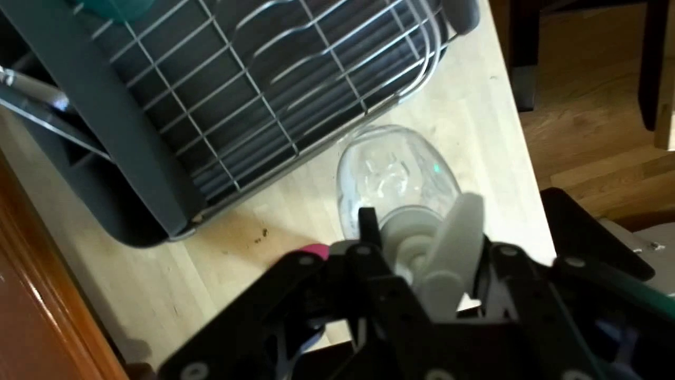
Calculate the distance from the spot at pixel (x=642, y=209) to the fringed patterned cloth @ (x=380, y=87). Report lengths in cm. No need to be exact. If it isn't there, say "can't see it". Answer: can't see it
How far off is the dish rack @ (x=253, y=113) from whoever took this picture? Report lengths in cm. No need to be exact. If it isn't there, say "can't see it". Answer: Maybe 44 centimetres.
